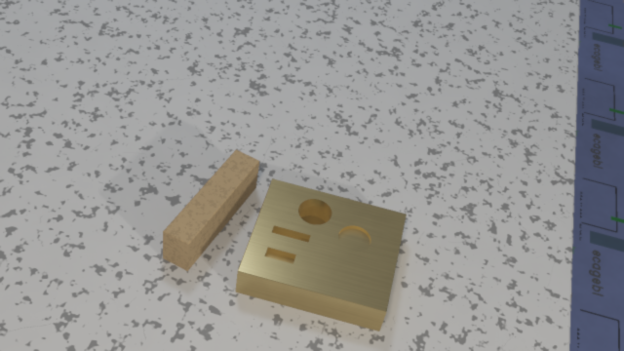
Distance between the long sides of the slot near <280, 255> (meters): 0.010
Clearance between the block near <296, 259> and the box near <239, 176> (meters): 0.017
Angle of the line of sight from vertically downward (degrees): 43
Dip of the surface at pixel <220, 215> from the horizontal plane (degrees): 90
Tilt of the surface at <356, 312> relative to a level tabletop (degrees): 90
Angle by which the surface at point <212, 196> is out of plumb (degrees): 90
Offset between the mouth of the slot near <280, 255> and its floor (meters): 0.007
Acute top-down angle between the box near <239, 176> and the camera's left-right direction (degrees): 62
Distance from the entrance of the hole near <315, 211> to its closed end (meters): 0.023
